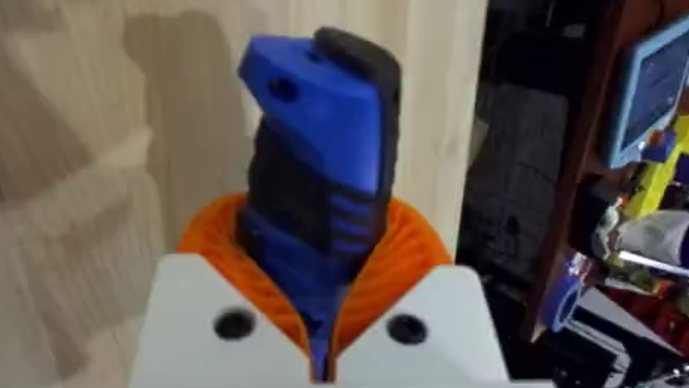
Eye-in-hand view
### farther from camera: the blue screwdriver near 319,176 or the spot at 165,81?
Of the two, the blue screwdriver near 319,176 and the spot at 165,81, the farther is the spot at 165,81.

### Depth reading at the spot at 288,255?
Looking through the camera, the spot at 288,255 is about 16.2 centimetres away.

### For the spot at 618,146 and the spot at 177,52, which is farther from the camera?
Comparing the spot at 177,52 and the spot at 618,146, the more distant object is the spot at 618,146.

